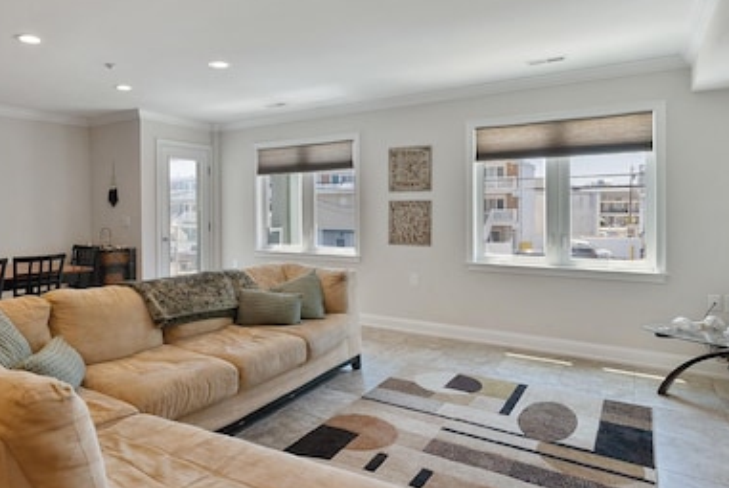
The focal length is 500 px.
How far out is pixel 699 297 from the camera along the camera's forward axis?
4.36m

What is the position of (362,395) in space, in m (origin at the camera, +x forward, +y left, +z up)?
(3.53, 0.05, -1.01)

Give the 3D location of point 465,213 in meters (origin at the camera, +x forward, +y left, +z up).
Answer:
(5.04, -0.92, 0.31)

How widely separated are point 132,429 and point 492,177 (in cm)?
402

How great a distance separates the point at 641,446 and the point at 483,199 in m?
2.55

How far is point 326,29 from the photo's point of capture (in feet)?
10.4

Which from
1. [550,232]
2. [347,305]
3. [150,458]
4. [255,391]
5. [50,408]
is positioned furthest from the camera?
[550,232]

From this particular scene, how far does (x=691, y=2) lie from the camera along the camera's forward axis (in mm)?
3109

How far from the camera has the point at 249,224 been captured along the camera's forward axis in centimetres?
622

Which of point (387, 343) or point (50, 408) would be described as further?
point (387, 343)

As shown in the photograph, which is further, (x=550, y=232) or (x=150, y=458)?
(x=550, y=232)

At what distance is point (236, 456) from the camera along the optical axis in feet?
5.56

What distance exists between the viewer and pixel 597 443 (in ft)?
9.98

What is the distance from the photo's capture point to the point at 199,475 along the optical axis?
158cm

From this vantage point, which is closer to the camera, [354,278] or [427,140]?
[354,278]

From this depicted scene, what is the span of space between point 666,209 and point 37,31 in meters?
4.78

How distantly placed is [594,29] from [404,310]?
3037mm

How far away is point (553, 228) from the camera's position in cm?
481

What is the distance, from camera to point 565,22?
3303 mm

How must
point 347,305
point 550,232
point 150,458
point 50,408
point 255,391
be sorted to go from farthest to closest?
point 550,232 > point 347,305 > point 255,391 > point 150,458 > point 50,408

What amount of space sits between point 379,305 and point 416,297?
424 mm

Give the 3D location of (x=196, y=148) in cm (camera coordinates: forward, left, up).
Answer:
(609, 217, 122)

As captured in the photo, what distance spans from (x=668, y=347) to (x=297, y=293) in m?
2.95
